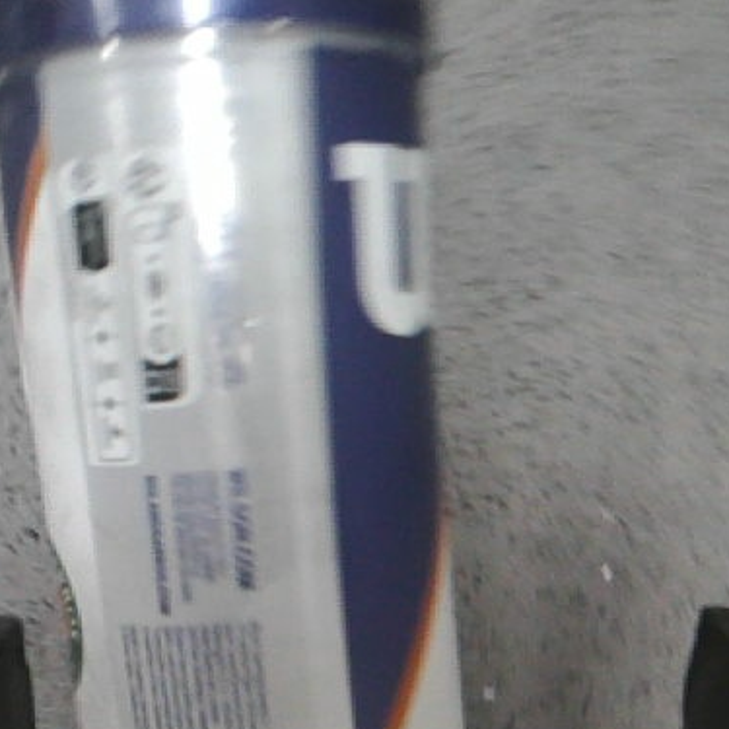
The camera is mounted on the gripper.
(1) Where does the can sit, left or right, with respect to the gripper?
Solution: Left.
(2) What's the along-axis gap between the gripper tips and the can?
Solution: 0.011 m.
